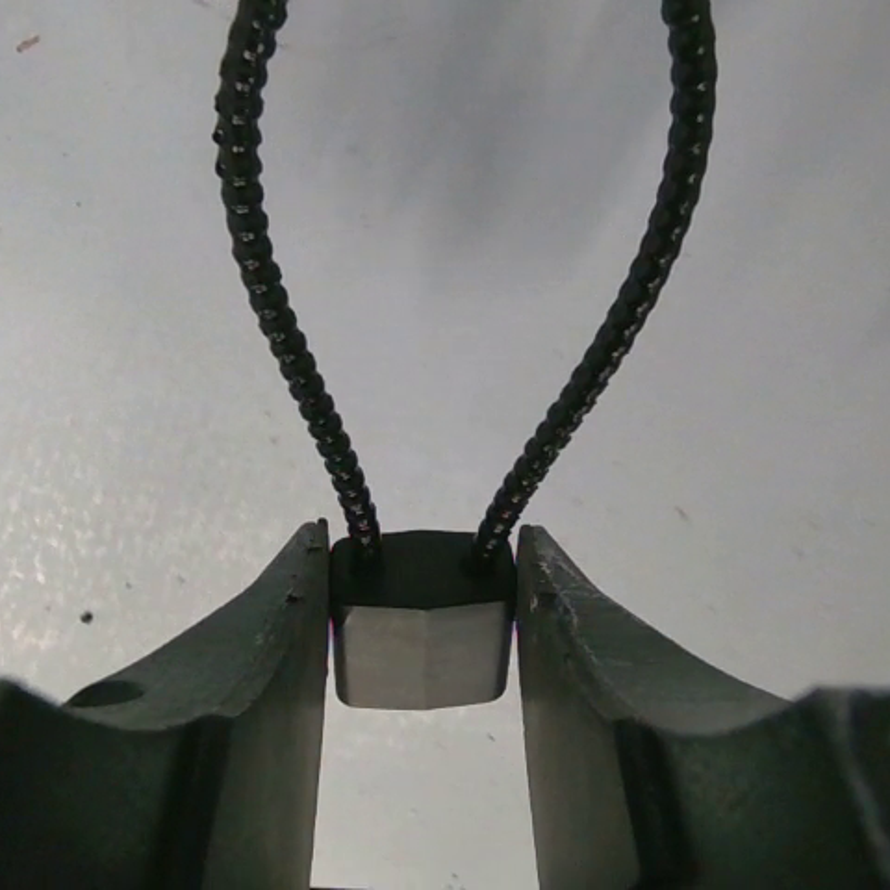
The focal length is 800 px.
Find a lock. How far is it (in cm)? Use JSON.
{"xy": [419, 603], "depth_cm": 13.9}
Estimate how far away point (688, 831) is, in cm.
5.5
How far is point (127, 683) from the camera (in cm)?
7.8
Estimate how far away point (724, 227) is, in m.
0.183
